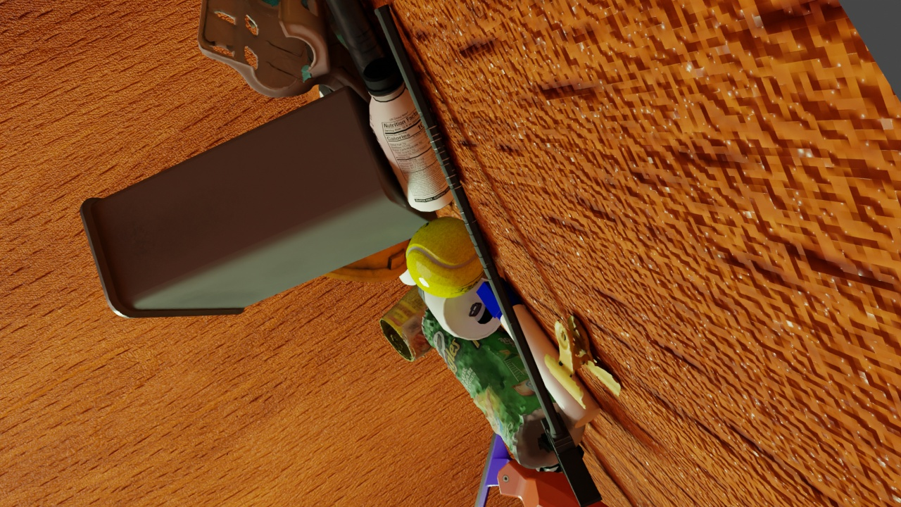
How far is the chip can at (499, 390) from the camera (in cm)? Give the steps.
Edge pixels: (427, 309), (545, 470)
Actual span parallel to the image plane ≈ 19.5 cm
Apparent span = √((545 - 427)² + (470 - 309)²) = 200 px
Focal length ≈ 650 px
Distance = focal length × actual span / apparent span = 650 × 19.5 / 200 = 63.4 cm
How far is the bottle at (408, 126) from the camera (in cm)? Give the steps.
Edge pixels: (370, 62), (433, 211)
Actual span parallel to the image plane ≈ 10.9 cm
Apparent span = √((433 - 370)² + (211 - 62)²) = 162 px
Distance = focal length × actual span / apparent span = 650 × 10.9 / 162 = 43.7 cm
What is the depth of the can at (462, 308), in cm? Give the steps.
Edge pixels: (420, 289), (500, 325)
Actual span parallel to the image plane ≈ 8.3 cm
Apparent span = √((500 - 420)² + (325 - 289)²) = 88 px
Distance = focal length × actual span / apparent span = 650 × 8.3 / 88 = 61.3 cm
